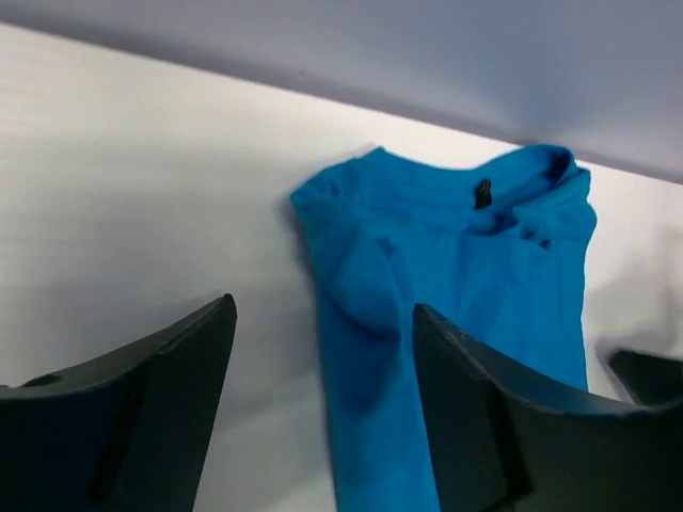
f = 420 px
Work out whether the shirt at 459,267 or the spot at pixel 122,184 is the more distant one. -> shirt at 459,267
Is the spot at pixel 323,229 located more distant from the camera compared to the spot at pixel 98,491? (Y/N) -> Y.
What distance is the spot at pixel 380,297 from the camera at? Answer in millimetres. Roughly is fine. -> 182
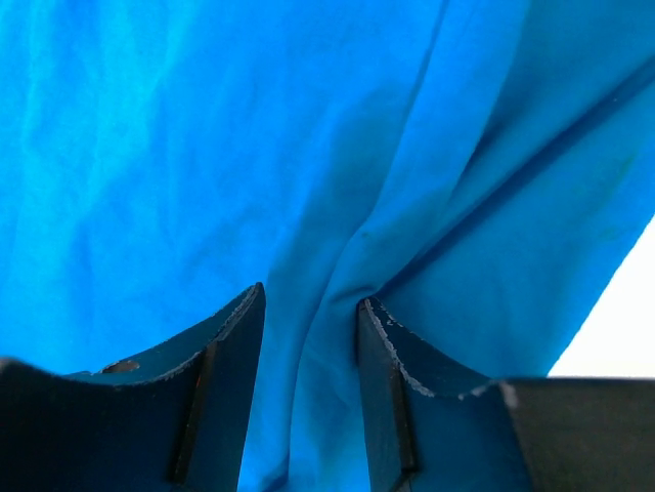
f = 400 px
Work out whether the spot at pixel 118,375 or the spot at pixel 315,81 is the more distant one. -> spot at pixel 315,81
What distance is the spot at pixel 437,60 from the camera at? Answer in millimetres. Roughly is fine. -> 124
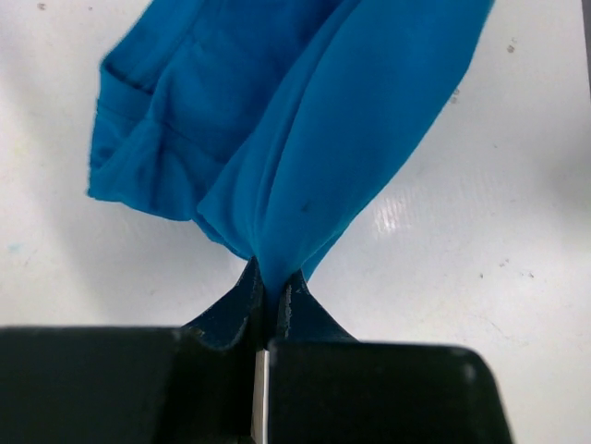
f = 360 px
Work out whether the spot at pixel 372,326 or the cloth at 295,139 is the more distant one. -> spot at pixel 372,326
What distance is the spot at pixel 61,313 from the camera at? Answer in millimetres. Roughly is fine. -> 216
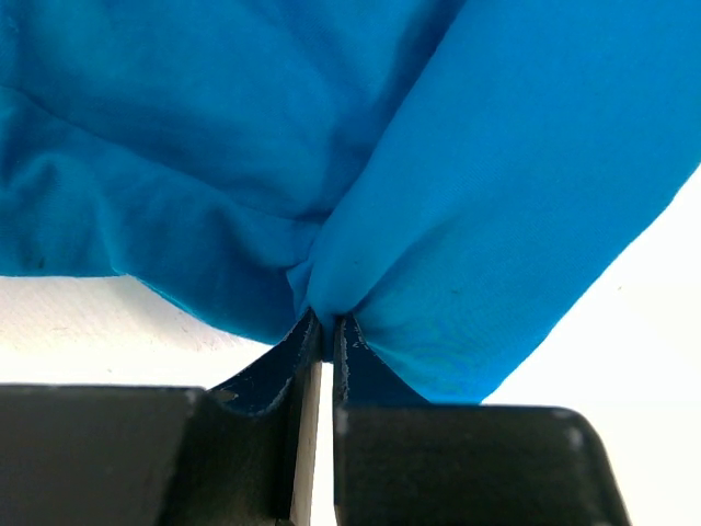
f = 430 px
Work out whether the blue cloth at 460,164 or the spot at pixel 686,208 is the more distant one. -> spot at pixel 686,208
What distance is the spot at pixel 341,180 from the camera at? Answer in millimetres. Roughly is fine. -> 133
